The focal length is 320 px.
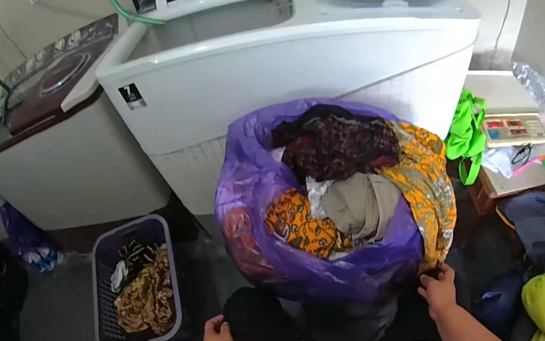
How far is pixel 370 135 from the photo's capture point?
1.916 feet

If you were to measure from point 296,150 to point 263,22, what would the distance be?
769mm

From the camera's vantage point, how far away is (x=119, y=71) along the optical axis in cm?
68.5

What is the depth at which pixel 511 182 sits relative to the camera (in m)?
0.782

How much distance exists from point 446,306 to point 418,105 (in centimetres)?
53.2

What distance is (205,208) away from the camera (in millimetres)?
1115

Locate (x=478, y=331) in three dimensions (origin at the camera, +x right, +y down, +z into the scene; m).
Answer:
(0.321, 0.256, 0.371)

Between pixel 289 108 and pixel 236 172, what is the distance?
7.48 inches

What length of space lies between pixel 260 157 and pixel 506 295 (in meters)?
0.821

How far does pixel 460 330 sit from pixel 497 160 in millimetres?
679

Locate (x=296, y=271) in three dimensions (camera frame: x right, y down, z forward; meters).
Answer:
(0.042, 0.184, 0.553)

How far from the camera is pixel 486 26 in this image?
107.1 centimetres

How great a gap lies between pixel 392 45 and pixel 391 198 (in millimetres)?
363

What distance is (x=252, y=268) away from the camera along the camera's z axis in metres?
0.665

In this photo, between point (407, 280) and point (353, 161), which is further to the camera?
point (407, 280)

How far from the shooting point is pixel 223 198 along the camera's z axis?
2.320ft

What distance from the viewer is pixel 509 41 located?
3.726 feet

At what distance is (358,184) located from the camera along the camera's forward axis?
574mm

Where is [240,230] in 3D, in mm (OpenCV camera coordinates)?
(-69, 127, 661)

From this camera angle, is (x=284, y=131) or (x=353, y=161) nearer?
(x=353, y=161)
